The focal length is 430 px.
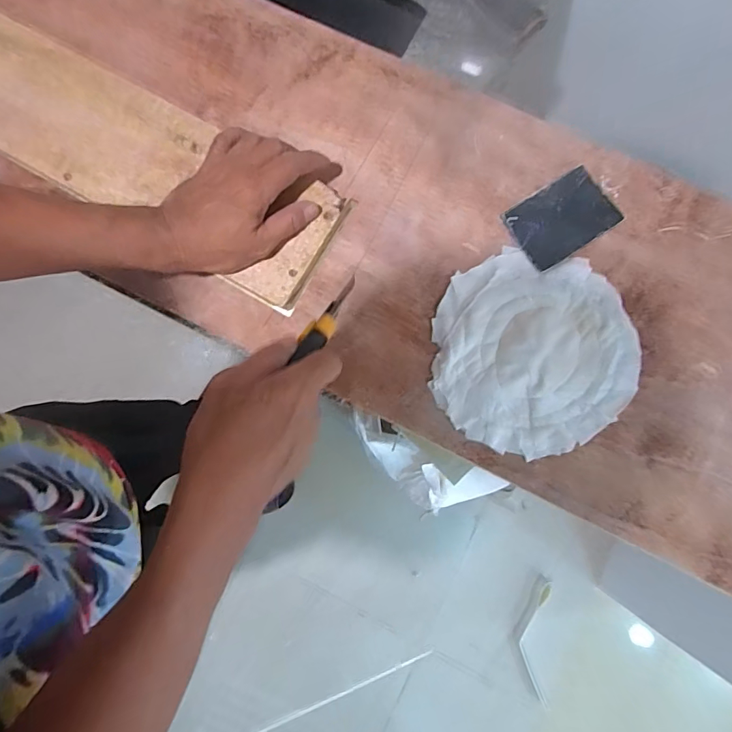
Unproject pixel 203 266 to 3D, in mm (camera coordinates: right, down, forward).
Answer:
(-137, -84, 366)

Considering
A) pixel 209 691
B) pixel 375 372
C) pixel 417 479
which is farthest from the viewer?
pixel 209 691

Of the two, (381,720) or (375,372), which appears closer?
(375,372)

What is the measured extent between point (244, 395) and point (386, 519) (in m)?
1.069

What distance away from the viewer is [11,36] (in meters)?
0.417

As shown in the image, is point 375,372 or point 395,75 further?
point 395,75

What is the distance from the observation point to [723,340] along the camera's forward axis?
0.391 meters

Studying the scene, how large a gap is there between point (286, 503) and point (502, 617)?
2.206 ft

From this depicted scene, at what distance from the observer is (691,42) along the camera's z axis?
1.945 feet

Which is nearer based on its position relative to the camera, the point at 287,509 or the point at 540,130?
the point at 540,130

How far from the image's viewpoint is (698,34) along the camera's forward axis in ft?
1.915

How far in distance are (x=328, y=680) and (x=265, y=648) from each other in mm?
191

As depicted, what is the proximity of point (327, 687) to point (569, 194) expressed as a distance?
4.335 feet

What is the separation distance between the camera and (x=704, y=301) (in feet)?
1.305

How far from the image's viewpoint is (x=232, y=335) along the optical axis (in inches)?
16.10

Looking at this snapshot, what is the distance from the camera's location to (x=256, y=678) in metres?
1.159

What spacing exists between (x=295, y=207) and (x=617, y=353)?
31.1cm

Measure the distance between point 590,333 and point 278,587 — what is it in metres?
1.139

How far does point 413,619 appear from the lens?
1211 millimetres

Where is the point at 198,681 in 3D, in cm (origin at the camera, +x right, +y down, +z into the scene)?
(-43.7, 82.0, 113.0)

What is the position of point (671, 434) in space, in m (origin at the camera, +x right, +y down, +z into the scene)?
(0.267, 0.060, 0.380)

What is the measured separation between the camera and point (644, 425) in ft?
1.253

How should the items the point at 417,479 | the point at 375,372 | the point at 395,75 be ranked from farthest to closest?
1. the point at 417,479
2. the point at 395,75
3. the point at 375,372
